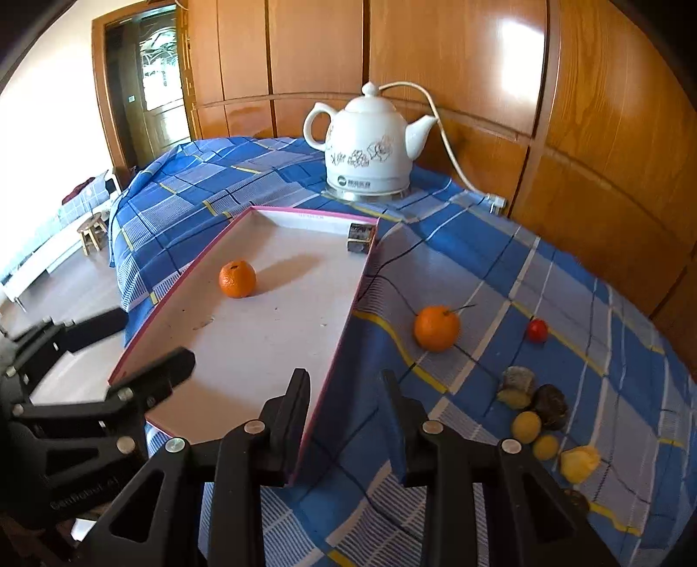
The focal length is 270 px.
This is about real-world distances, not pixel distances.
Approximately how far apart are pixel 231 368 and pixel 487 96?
0.550 meters

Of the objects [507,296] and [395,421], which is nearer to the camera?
[395,421]

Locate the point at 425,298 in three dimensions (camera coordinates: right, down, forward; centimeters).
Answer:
(8.6, -0.7, 27.1)

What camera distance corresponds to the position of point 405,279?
0.923ft

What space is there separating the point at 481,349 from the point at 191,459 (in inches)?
9.79

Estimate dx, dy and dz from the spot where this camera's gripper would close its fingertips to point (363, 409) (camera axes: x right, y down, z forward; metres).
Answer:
(0.013, 0.036, 0.046)

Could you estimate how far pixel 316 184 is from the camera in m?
0.459

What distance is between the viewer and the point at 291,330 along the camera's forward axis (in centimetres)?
24.0

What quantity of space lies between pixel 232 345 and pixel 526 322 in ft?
1.024

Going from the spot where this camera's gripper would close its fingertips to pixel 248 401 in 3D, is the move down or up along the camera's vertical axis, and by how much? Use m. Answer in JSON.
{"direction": "down", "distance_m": 0.040}

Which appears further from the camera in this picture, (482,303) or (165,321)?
(482,303)

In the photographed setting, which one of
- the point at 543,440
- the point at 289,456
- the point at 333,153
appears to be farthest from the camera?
the point at 333,153

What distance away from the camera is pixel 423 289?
0.915ft

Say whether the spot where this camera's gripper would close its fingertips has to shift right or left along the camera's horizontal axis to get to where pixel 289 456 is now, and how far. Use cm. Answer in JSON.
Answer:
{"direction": "left", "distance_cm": 1.7}

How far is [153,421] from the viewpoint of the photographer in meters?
0.153

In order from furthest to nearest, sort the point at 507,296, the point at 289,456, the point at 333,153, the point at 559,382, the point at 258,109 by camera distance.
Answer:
the point at 258,109, the point at 333,153, the point at 507,296, the point at 559,382, the point at 289,456

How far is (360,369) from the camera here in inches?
7.82

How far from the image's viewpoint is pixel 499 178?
15.56 inches

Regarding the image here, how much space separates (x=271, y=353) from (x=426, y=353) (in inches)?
5.37

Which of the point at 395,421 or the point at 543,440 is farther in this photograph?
the point at 543,440

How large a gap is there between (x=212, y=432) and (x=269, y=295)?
14.6 centimetres

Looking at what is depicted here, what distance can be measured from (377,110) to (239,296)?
0.330 m

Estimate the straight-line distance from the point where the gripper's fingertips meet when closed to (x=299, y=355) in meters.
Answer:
0.101

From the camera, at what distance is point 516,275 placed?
30.2cm

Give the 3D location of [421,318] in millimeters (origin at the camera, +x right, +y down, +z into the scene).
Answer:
(68, 12, 224)

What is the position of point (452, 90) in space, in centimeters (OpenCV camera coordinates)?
(20.0, -39.2, 34.3)

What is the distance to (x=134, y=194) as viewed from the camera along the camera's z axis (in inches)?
21.17
